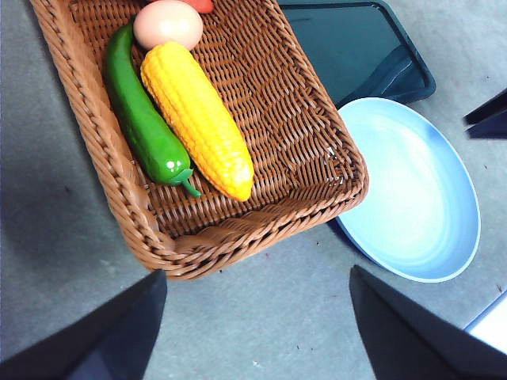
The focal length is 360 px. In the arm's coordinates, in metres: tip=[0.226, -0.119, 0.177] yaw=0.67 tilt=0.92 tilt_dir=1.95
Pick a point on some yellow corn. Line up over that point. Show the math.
Yellow corn: at (199, 119)
Going straight down, the gripper lands at: (180, 337)
Offset right in the picture ≈ -0.012 m (as if seen from straight overhead; perspective puts the point's pixel right of the landing spot)
Offset up in the picture ≈ 0.145 m
Picture right, in the arm's axes = (cos(yaw), sin(yaw)) = (cos(0.67), sin(0.67)) = (0.784, 0.621)
Picture up, in the arm's axes = (-sin(yaw), cos(yaw)) = (-0.621, 0.784)
Move = offset right × picture right + offset up × picture up = -0.012 × (0.784, 0.621) + 0.145 × (-0.621, 0.784) = (-0.099, 0.106) m
New position = tip + move = (0.226, -0.119) + (-0.099, 0.106) = (0.127, -0.013) m
Length of the move = √((-0.099)² + 0.106²) = 0.145 m
Lined up already (within 0.02 m)? 0.145 ≥ 0.02, so no
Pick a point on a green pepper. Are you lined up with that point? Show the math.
Green pepper: at (143, 119)
Going straight down, the gripper lands at: (180, 337)
Offset right in the picture ≈ -0.050 m
Offset up in the picture ≈ 0.144 m
Picture right, in the arm's axes = (cos(yaw), sin(yaw)) = (cos(0.67), sin(0.67)) = (0.784, 0.621)
Picture up, in the arm's axes = (-sin(yaw), cos(yaw)) = (-0.621, 0.784)
Move = offset right × picture right + offset up × picture up = -0.050 × (0.784, 0.621) + 0.144 × (-0.621, 0.784) = (-0.129, 0.082) m
New position = tip + move = (0.226, -0.119) + (-0.129, 0.082) = (0.097, -0.037) m
Length of the move = √((-0.129)² + 0.082²) = 0.153 m
Lined up (within 0.02 m)? 0.153 ≥ 0.02, so no
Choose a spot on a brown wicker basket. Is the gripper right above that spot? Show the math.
Brown wicker basket: at (317, 119)
Going straight down, the gripper lands at: (180, 337)
Offset right in the picture ≈ 0.092 m
Offset up in the picture ≈ 0.177 m
Picture right, in the arm's axes = (cos(yaw), sin(yaw)) = (cos(0.67), sin(0.67)) = (0.784, 0.621)
Picture up, in the arm's axes = (-sin(yaw), cos(yaw)) = (-0.621, 0.784)
Move = offset right × picture right + offset up × picture up = 0.092 × (0.784, 0.621) + 0.177 × (-0.621, 0.784) = (-0.038, 0.196) m
New position = tip + move = (0.226, -0.119) + (-0.038, 0.196) = (0.188, 0.077) m
Length of the move = √((-0.038)² + 0.196²) = 0.200 m
Lined up (within 0.02 m)? 0.200 ≥ 0.02, so no
